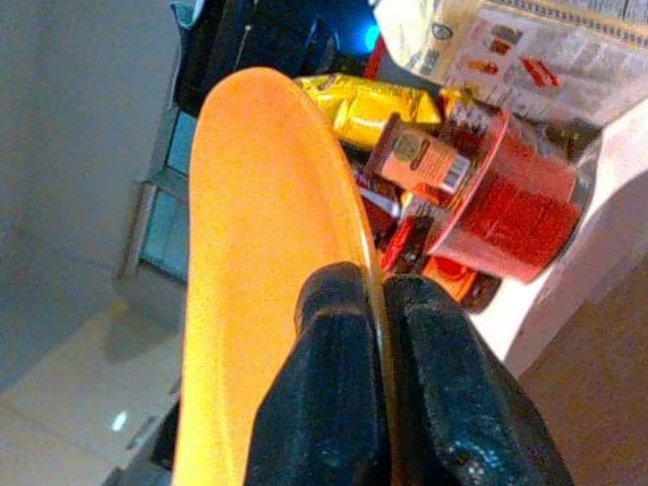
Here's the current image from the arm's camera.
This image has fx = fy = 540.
depth reading for the red tub at (510, 200) (centimeters): 37
camera depth of pixel (450, 73) (centimeters): 42
pixel (483, 359) distance from viewpoint (centimeters): 7
3D distance between pixel (199, 324) and pixel (263, 128) (centimeters): 10
